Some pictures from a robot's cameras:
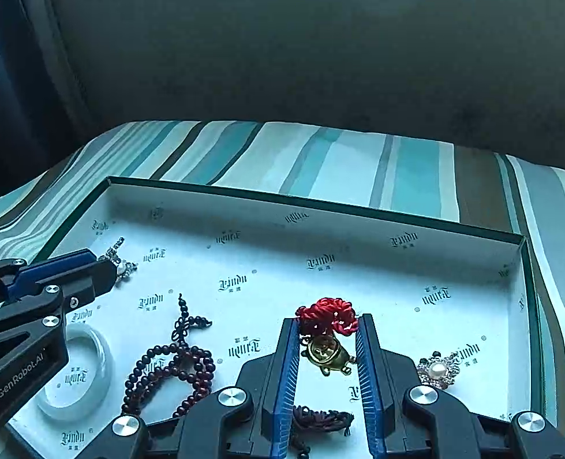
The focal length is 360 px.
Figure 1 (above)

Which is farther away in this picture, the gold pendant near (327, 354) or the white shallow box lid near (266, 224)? The white shallow box lid
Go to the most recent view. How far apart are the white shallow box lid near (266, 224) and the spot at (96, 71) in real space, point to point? 74.1 centimeters
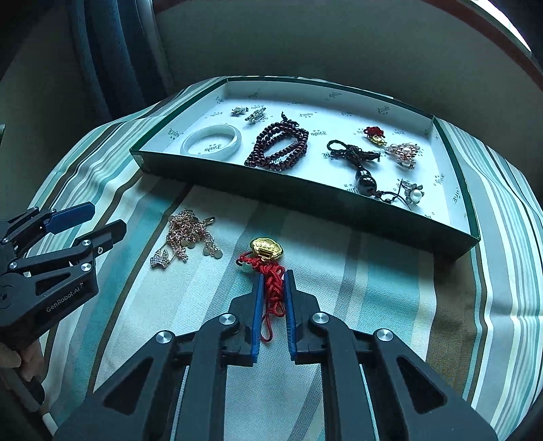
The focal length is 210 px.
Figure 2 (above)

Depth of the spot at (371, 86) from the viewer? 50.3 centimeters
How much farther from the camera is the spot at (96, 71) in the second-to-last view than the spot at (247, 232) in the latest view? 55.6 centimeters
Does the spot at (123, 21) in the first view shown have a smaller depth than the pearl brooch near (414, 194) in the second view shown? No
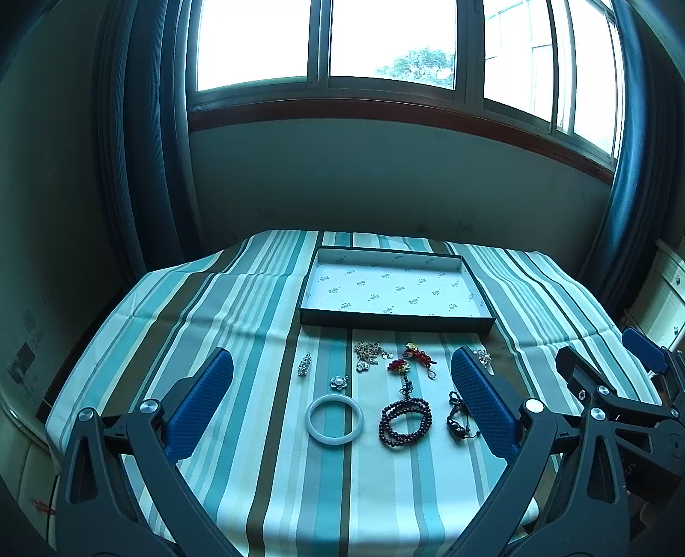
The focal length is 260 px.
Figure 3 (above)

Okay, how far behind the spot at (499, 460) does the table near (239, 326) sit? 17.9 centimeters
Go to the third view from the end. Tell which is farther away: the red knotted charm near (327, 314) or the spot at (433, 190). The spot at (433, 190)
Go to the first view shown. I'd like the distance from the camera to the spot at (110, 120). 80.6 centimeters
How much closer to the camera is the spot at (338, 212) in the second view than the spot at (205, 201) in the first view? 12.0 centimeters
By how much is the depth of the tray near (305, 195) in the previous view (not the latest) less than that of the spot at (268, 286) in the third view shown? 36.3 centimeters
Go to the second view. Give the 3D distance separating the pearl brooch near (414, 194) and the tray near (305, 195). 9.9 centimeters
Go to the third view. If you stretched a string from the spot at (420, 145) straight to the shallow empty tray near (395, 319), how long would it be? 67.8 centimeters
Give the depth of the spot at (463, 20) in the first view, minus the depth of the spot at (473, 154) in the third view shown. -37.6 centimeters
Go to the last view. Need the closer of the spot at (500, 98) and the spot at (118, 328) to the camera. The spot at (118, 328)
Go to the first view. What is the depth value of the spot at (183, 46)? 60.9 centimeters
